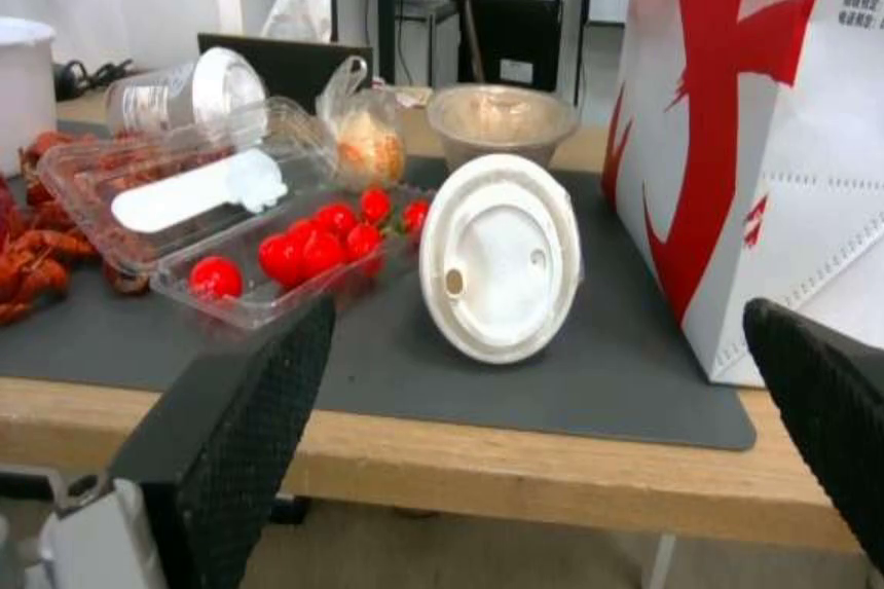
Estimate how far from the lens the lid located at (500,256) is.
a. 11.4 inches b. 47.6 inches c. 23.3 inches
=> a
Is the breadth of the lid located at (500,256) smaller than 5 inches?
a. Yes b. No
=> a
